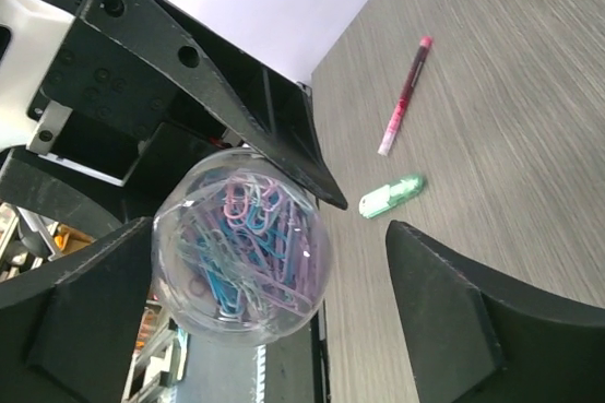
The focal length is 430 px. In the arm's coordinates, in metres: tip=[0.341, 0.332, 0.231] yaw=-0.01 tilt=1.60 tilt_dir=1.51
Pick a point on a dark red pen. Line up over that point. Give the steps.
Dark red pen: pixel (405, 94)
Spot straight below the gripper: (271, 226)
Offset right in the picture ≈ -0.062 m, ignoring height (the point only appears right of the landing spot because of the viewpoint)
Offset up in the picture ≈ 0.302 m
Picture right, in the arm's axes = (cos(yaw), sin(yaw)) = (cos(-0.01), sin(-0.01)) = (1.000, -0.010)
Picture up, in the arm's axes = (-sin(yaw), cos(yaw)) = (0.010, 1.000)
Move = offset right · picture right + offset up · picture up = -0.062 · (1.000, -0.010) + 0.302 · (0.010, 1.000) = (-0.059, 0.303) m
Goal = tip + move = (0.341, 0.332) + (-0.059, 0.303) = (0.282, 0.635) m
Length of the move = √((-0.059)² + 0.303²) = 0.309 m
Lined up already (within 0.02 m)? 0.309 ≥ 0.02, so no
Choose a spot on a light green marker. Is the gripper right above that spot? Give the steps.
Light green marker: pixel (391, 196)
Spot straight below the gripper: (271, 226)
Offset right in the picture ≈ -0.113 m, ignoring height (the point only appears right of the landing spot because of the viewpoint)
Offset up in the picture ≈ 0.191 m
Picture right, in the arm's axes = (cos(yaw), sin(yaw)) = (cos(-0.01), sin(-0.01)) = (1.000, -0.010)
Picture up, in the arm's axes = (-sin(yaw), cos(yaw)) = (0.010, 1.000)
Move = offset right · picture right + offset up · picture up = -0.113 · (1.000, -0.010) + 0.191 · (0.010, 1.000) = (-0.111, 0.192) m
Goal = tip + move = (0.341, 0.332) + (-0.111, 0.192) = (0.230, 0.524) m
Length of the move = √((-0.111)² + 0.192²) = 0.222 m
Lined up (within 0.02 m)? 0.222 ≥ 0.02, so no
